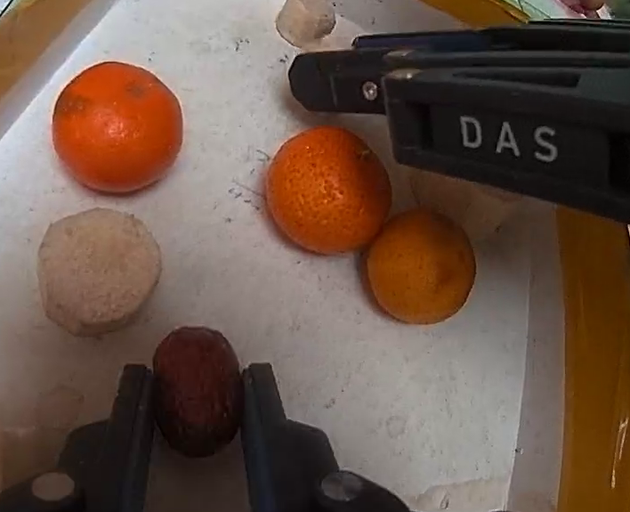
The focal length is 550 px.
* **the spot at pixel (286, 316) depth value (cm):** 14.8
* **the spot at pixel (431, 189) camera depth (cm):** 17.4
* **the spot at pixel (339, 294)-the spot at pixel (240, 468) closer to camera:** spot at pixel (240, 468)
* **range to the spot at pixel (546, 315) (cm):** 17.9
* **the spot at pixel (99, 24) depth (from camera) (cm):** 16.8
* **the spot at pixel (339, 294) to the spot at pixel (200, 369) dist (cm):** 5.6
